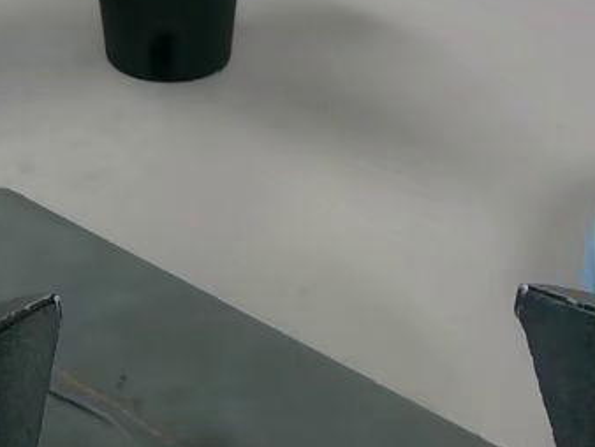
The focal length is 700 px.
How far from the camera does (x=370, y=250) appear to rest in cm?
23.0

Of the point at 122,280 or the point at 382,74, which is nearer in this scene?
the point at 122,280

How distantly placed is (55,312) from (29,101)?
20.9 cm

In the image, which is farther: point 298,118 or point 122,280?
point 298,118

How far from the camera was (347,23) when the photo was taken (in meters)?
0.373

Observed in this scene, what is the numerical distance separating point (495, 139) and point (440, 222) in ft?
0.216

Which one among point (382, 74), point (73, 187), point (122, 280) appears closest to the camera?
point (122, 280)

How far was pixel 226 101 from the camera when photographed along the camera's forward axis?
29.9cm

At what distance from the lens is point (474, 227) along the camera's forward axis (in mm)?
244

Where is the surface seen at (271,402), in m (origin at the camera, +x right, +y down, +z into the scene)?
(-0.006, 0.038, 0.147)

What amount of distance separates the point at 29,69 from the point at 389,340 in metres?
0.207

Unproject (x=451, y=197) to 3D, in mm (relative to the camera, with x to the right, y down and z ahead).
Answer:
(54, -9, 257)

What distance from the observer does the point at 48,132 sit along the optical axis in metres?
0.267

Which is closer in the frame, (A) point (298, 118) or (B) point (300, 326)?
(B) point (300, 326)

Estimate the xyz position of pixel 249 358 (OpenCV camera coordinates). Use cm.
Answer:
(-1.1, 3.1, 15.7)

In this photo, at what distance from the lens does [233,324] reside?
0.165m

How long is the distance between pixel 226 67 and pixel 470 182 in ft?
0.412

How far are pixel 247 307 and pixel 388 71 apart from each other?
16.9cm

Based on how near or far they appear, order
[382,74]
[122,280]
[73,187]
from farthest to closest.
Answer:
[382,74], [73,187], [122,280]

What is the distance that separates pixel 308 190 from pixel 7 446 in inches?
7.14

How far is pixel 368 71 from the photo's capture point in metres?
0.331

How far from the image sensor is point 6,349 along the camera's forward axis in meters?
0.080

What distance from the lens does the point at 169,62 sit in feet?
0.989
